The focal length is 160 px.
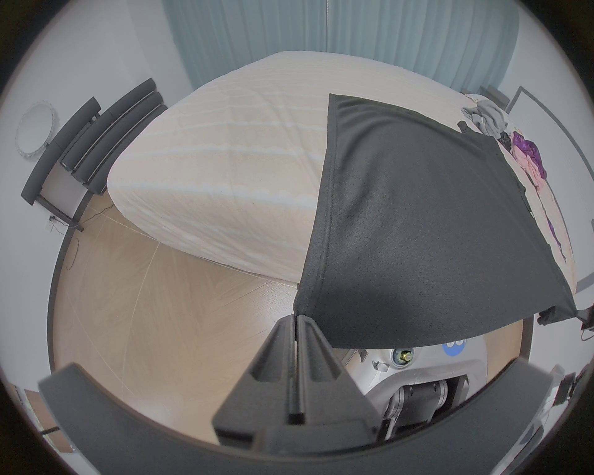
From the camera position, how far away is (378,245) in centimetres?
14.6

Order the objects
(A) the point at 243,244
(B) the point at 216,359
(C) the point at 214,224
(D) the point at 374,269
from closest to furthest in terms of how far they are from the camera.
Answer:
(D) the point at 374,269 < (C) the point at 214,224 < (A) the point at 243,244 < (B) the point at 216,359

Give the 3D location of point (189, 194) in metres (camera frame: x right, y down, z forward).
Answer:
(-0.160, -0.065, 0.210)

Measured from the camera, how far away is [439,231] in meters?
0.14

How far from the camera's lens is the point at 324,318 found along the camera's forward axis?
5.03 inches

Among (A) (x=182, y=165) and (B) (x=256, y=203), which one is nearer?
(B) (x=256, y=203)

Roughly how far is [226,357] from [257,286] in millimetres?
283

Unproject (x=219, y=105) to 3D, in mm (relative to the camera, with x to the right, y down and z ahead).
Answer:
(-186, -323, 299)

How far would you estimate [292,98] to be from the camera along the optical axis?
28.8 centimetres

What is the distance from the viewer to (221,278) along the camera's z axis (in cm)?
56.5

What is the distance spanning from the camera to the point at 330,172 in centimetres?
17.4

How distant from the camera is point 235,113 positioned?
0.27 m

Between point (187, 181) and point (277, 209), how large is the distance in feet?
0.50

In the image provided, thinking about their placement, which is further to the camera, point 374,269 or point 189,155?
point 189,155

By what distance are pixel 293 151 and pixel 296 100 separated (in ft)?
0.63

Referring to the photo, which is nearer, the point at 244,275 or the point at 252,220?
the point at 252,220

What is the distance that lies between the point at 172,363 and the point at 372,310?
766 millimetres

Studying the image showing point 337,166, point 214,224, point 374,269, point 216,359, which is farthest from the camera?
point 216,359

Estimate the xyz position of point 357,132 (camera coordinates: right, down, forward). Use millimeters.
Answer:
(89, -153, 198)

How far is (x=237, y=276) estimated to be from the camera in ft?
1.85

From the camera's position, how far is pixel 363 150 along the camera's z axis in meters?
0.18

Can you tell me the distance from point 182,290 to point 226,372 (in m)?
0.36

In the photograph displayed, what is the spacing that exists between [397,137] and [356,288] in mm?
234
